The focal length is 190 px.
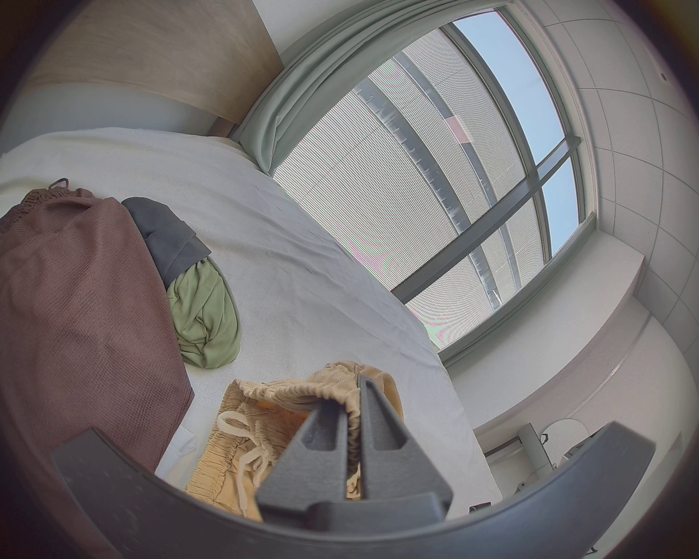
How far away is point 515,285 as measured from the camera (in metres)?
1.631

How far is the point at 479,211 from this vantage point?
4.279ft

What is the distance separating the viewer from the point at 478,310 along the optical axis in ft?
5.638

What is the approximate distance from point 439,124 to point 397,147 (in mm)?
350

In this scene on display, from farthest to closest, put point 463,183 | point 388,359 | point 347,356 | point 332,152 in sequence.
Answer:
point 463,183, point 332,152, point 388,359, point 347,356

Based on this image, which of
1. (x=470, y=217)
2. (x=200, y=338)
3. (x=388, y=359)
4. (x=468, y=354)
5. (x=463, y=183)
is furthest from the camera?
(x=468, y=354)

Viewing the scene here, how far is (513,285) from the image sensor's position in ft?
5.345

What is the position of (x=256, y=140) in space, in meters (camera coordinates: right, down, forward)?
(-0.450, -0.678, 0.730)

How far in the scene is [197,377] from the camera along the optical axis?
0.163 m

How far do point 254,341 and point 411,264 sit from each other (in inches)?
55.52

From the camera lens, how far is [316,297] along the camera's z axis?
0.493 metres

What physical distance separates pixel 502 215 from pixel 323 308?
5.131ft

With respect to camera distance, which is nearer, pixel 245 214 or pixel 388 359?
pixel 245 214

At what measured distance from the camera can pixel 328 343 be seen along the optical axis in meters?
0.405

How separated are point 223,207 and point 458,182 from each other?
1.435m

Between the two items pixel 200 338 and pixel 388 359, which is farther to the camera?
pixel 388 359

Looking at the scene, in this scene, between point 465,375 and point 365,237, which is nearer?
point 365,237

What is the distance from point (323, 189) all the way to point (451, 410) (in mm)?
1391

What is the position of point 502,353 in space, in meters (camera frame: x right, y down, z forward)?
(1.547, 0.746, 1.496)

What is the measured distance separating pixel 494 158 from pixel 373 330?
1.568m

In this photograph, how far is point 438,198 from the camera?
120.8 cm

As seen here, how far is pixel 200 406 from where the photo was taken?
14.4 cm

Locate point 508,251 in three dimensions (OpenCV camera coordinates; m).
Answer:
(1.461, -0.264, 1.405)
